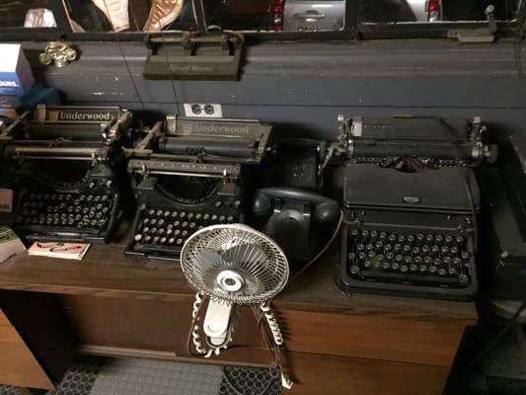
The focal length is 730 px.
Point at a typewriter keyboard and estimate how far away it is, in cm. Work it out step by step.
Position in the image: (410, 259)
Edges: (347, 252), (470, 264)
Size in pixels = sqrt((470 - 347)**2 + (264 - 252)**2) = 124 px
Physical size ~ 28.8 cm
Depth = focal length * physical size / size in pixels = 730 * 28.8 / 124 = 169.5 cm
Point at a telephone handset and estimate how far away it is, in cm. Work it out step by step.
Position in the image: (295, 219)
Edges: (254, 201), (331, 233)
Size in pixels = sqrt((331 - 254)**2 + (233 - 201)**2) = 83 px
Physical size ~ 20.8 cm
Depth = focal length * physical size / size in pixels = 730 * 20.8 / 83 = 182.9 cm
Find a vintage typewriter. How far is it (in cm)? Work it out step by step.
Position in the image: (411, 206)
Edges: (407, 295), (416, 119)
Size in pixels = sqrt((416 - 407)**2 + (295 - 119)**2) = 176 px
Physical size ~ 42.0 cm
Depth = focal length * physical size / size in pixels = 730 * 42.0 / 176 = 174.2 cm
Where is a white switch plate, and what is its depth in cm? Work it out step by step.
Position in the image: (203, 110)
Edges: (185, 109), (222, 111)
Size in pixels = sqrt((222 - 185)**2 + (111 - 109)**2) = 37 px
Physical size ~ 11.2 cm
Depth = focal length * physical size / size in pixels = 730 * 11.2 / 37 = 221.0 cm
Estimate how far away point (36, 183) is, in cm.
197.5
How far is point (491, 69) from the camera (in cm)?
194.8
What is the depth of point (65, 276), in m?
1.827
